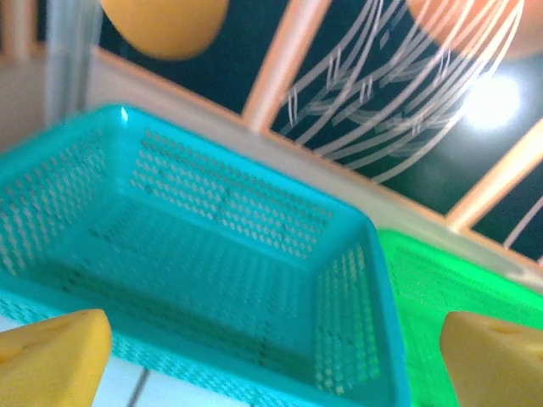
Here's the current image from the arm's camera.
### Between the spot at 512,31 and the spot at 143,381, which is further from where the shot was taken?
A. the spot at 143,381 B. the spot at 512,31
B.

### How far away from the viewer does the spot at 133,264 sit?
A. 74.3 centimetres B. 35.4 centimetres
B.

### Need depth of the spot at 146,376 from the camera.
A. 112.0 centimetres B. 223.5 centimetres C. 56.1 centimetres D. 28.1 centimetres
D.

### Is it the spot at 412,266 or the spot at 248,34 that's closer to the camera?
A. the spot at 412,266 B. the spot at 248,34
B.

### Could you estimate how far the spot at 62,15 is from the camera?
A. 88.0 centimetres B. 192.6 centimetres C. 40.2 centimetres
C.

